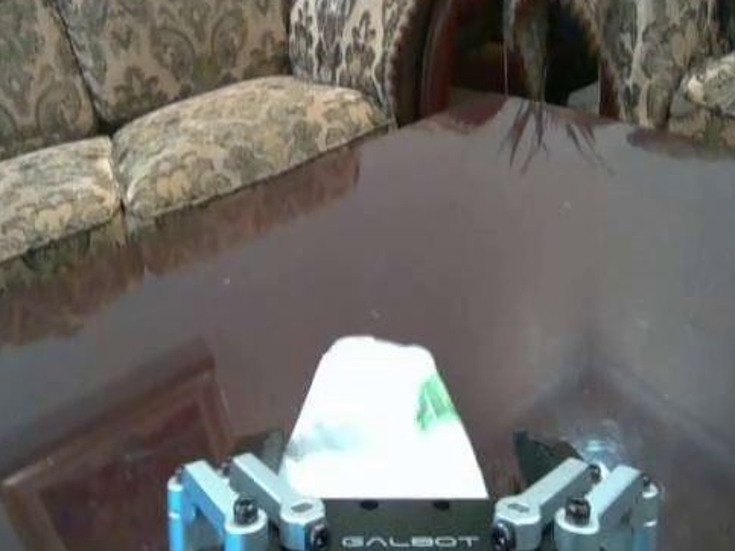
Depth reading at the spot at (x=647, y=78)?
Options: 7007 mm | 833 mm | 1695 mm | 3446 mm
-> 833 mm
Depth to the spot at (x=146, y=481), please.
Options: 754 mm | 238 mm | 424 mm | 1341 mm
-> 238 mm
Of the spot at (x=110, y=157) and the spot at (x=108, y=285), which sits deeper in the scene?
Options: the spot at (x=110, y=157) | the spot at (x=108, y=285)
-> the spot at (x=110, y=157)
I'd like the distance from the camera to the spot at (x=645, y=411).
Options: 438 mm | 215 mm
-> 215 mm
